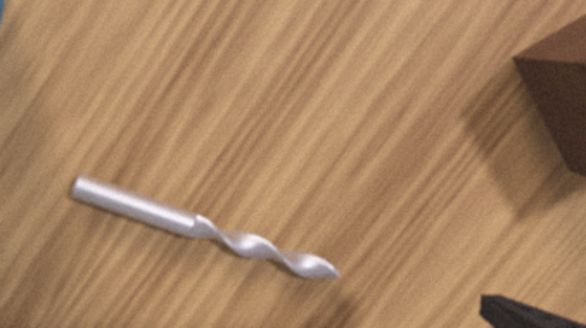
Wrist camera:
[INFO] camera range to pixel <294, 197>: 17.8 cm
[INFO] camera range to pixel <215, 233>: 17.0 cm
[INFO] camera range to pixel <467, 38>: 17.6 cm
